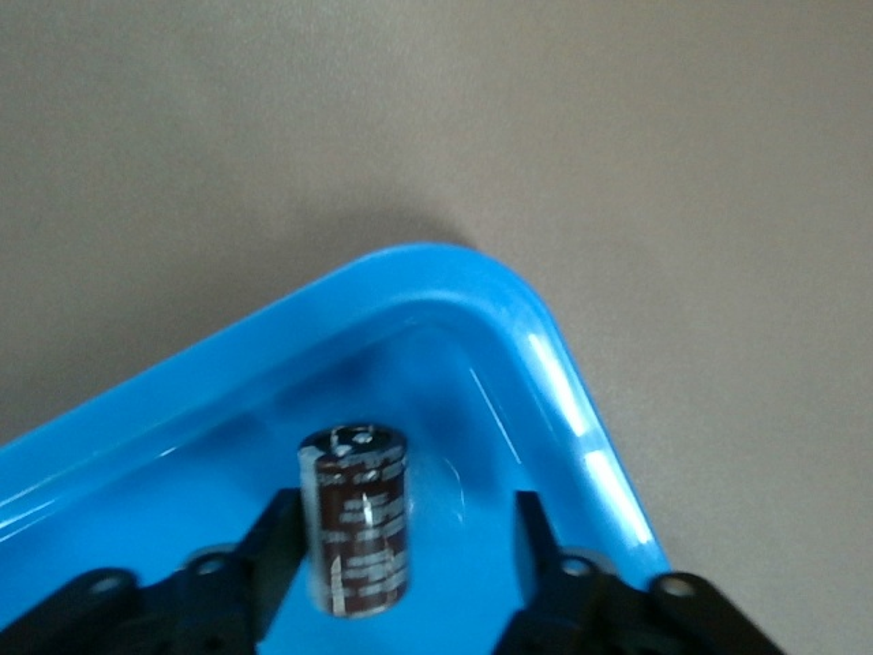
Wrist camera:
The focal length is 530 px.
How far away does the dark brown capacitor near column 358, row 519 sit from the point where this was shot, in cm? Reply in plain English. The dark brown capacitor near column 358, row 519 is at a depth of 13.7cm.
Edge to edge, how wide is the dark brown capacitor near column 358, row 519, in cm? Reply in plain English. The physical width of the dark brown capacitor near column 358, row 519 comes out to 2.7cm.
